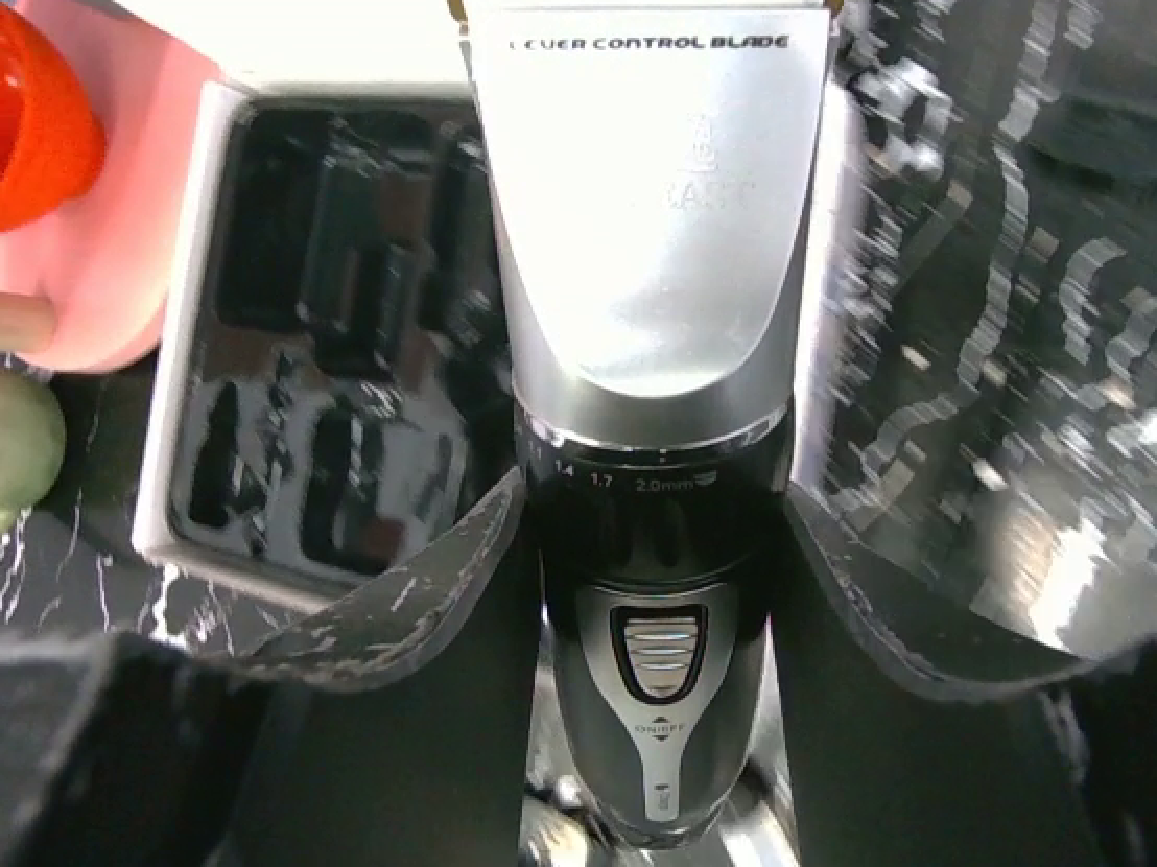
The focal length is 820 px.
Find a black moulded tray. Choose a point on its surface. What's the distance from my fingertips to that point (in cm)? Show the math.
Where the fingertips would meet: pixel (658, 498), depth: about 14.9 cm
Black moulded tray: pixel (347, 412), depth: about 32.3 cm
Ahead = object depth - fingertip depth = 32.3 - 14.9 = 17.4 cm
Right of the fingertips: about -12.5 cm
Down from the fingertips: about -1.1 cm
Distance = sqrt(ahead^2 + right^2 + down^2) = sqrt(17.4^2 + (-12.5)^2 + (-1.1)^2) = 21.5 cm
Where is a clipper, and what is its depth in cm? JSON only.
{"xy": [648, 67], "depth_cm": 8.5}
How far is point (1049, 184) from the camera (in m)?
0.283
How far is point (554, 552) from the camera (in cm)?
10.7
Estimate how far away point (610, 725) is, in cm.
12.8
